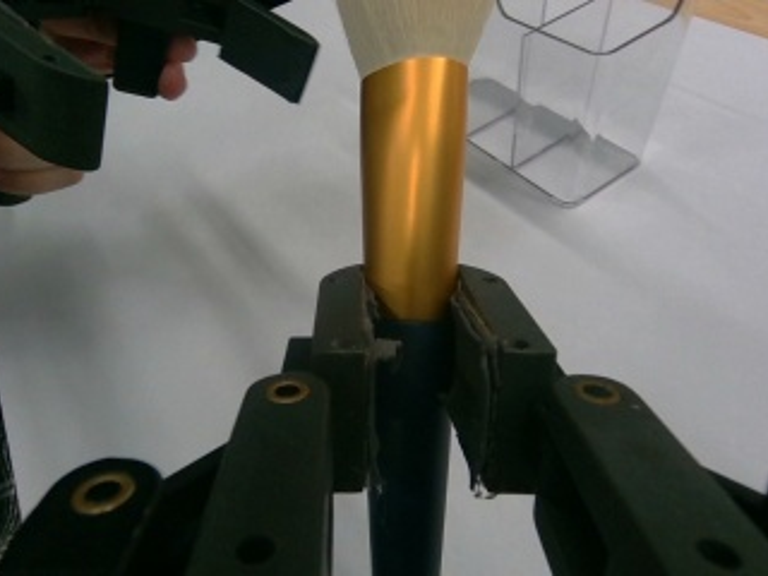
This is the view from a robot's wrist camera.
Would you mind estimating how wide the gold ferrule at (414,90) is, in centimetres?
The gold ferrule at (414,90) measures 1.6 centimetres across.
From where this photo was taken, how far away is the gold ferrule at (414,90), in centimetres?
From where the picture was taken, the gold ferrule at (414,90) is about 7.9 centimetres away.
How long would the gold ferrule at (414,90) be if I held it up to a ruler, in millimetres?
Measured along its longest side, the gold ferrule at (414,90) is about 40 millimetres.
